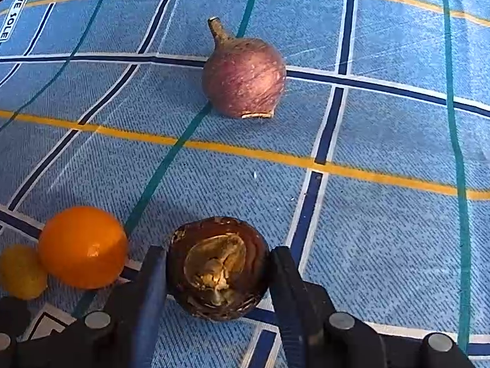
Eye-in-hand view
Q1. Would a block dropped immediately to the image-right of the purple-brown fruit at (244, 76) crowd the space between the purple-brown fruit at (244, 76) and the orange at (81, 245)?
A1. no

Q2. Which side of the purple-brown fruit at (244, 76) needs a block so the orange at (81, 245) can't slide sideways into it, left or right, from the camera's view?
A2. left

